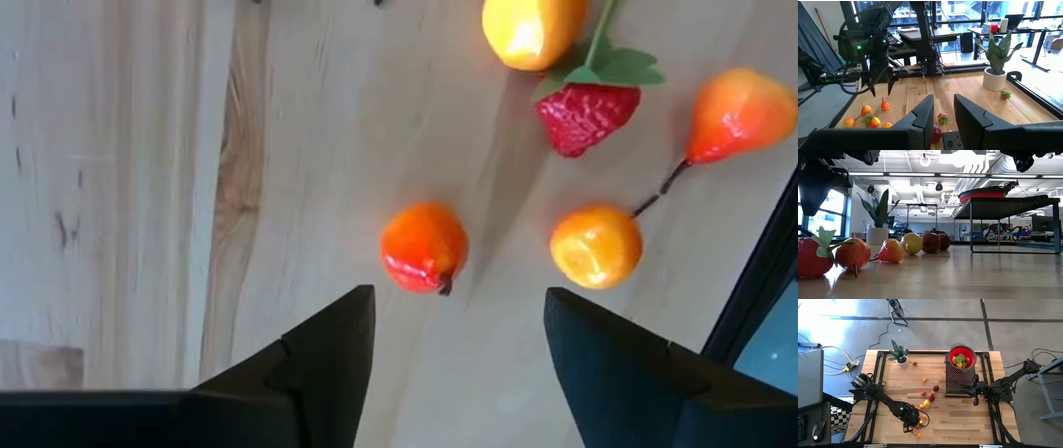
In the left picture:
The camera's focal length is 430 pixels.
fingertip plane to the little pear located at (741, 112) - 5.2 cm.
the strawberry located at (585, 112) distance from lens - 13.4 cm.
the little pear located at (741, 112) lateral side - Right.
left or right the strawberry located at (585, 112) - Right.
